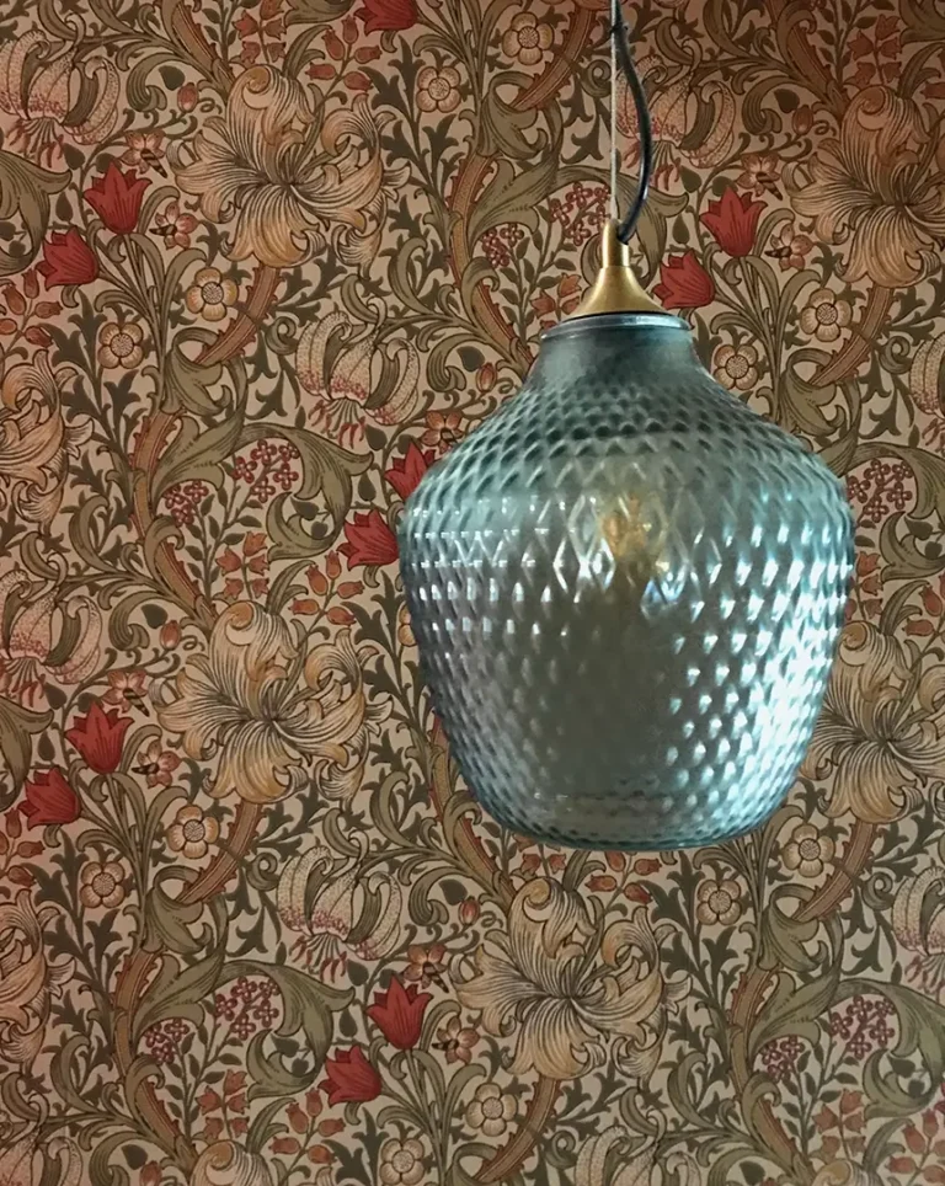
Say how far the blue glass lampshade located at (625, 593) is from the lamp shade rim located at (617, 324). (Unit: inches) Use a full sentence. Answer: The blue glass lampshade located at (625, 593) and the lamp shade rim located at (617, 324) are 6.9 inches apart.
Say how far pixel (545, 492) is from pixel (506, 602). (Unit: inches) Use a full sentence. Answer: Pixel (545, 492) and pixel (506, 602) are 2.4 inches apart.
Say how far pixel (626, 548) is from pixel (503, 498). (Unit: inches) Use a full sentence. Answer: Pixel (626, 548) and pixel (503, 498) are 3.1 inches apart.
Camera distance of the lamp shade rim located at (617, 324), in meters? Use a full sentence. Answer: The distance between the lens and the lamp shade rim located at (617, 324) is 0.948 meters.
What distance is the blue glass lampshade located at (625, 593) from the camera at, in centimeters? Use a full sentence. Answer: Seen from the camera, the blue glass lampshade located at (625, 593) lies at a depth of 86.0 centimeters.
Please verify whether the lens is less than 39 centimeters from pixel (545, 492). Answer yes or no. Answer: no
